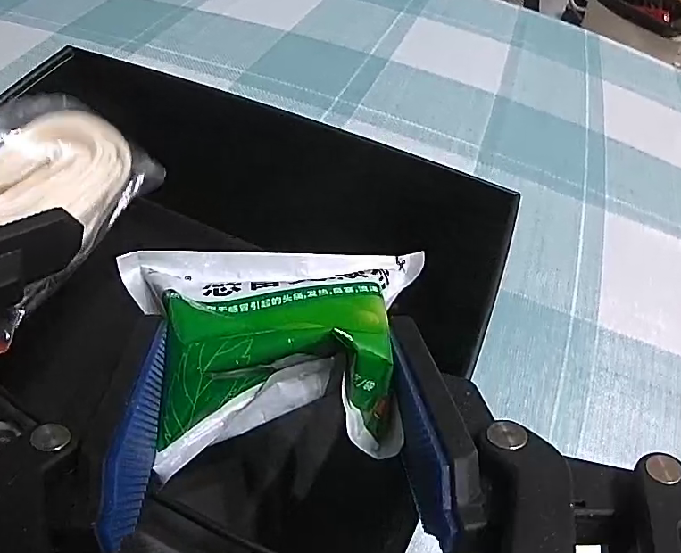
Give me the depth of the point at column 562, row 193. 27.2 cm
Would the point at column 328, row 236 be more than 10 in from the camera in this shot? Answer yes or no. no
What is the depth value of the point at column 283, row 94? 29.7 cm
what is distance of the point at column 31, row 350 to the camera 18.8 cm
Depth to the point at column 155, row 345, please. 10.7 cm
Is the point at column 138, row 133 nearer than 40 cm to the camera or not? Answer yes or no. yes
